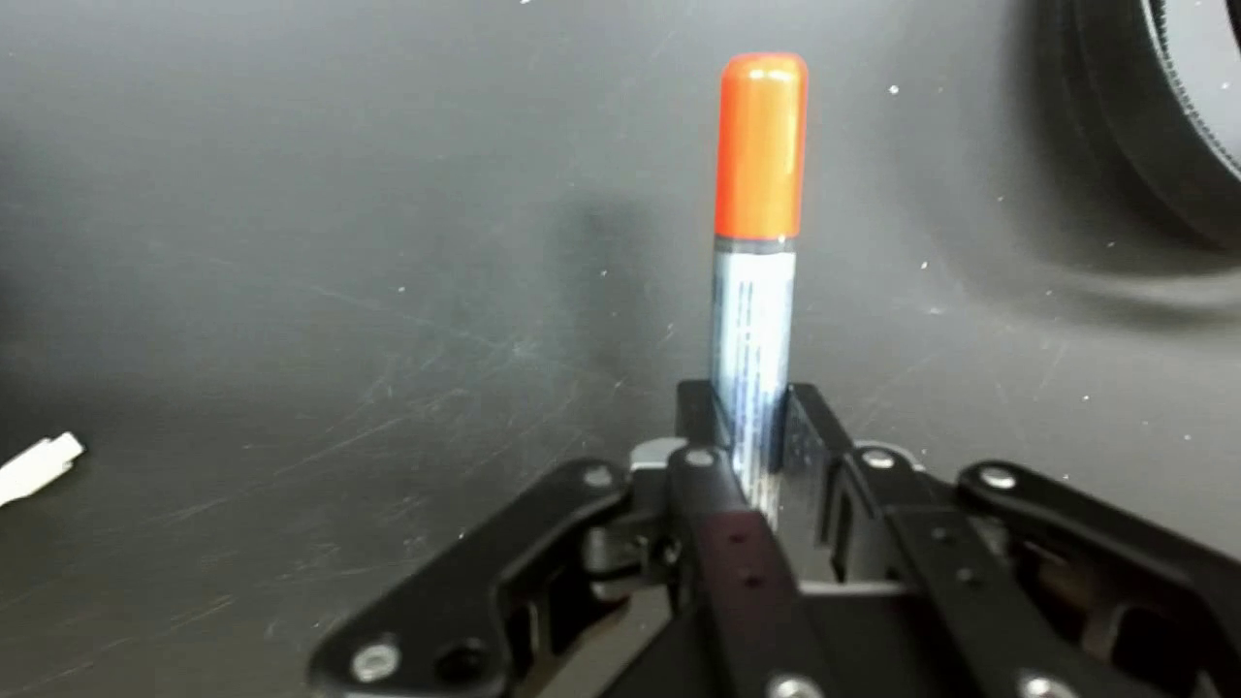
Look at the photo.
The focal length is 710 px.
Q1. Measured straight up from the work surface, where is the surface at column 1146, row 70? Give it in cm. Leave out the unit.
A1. 3.7

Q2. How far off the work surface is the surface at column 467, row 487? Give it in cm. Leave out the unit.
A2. 0.0

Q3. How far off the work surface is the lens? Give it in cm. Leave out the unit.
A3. 23.4

